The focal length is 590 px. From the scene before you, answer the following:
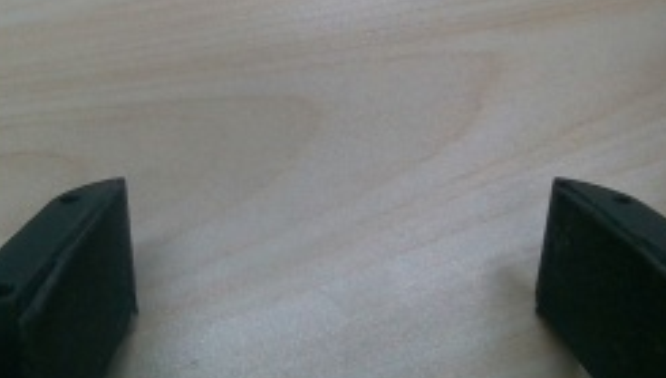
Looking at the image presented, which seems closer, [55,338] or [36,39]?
[55,338]

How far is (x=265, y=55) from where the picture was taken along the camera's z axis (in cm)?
13.1

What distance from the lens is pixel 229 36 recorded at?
13.4 centimetres

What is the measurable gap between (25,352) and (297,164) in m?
0.07

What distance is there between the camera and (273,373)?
98 millimetres

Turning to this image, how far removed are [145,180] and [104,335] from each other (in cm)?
4.2

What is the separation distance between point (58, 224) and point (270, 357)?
4.3cm

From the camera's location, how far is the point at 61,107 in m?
0.12

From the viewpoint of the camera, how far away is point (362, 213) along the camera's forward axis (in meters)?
0.11

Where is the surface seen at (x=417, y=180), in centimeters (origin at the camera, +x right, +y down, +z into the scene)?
(1.6, -0.2, 11.9)

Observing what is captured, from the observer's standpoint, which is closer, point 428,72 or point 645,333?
point 645,333

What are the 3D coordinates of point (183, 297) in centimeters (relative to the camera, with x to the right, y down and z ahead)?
(-2.7, 1.9, 10.3)

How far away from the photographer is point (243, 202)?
4.45 inches

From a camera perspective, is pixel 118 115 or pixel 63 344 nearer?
pixel 63 344

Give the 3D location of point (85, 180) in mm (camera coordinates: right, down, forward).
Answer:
(-49, -2, 113)

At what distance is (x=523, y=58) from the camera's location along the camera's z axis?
13.6cm

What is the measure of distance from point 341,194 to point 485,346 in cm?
3.8

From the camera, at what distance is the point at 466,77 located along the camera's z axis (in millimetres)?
133

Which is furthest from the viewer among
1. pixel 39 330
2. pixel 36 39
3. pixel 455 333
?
pixel 36 39

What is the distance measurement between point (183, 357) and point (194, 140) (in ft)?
0.14

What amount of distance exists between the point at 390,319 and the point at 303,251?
2.0 centimetres

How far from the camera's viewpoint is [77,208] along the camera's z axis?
0.08 m

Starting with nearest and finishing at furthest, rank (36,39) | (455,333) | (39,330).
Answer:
(39,330)
(455,333)
(36,39)
